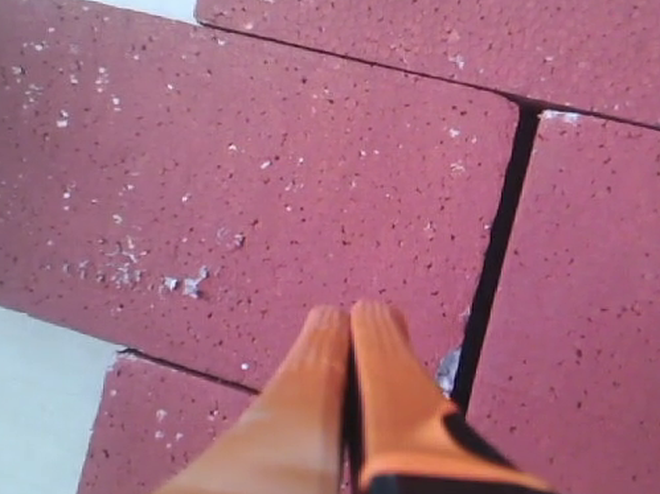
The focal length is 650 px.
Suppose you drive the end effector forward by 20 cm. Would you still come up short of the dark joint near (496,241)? no
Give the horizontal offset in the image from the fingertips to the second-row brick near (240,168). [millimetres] 39 mm to the left.
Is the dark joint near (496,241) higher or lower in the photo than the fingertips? In the photo, the dark joint near (496,241) appears higher than the fingertips.
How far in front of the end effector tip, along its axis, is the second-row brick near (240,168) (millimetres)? About 118 mm.
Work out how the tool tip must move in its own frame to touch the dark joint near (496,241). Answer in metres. It's 0.049 m to the right, 0.023 m down and 0.095 m forward.
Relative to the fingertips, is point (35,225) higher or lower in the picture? In the picture, point (35,225) appears higher than the fingertips.
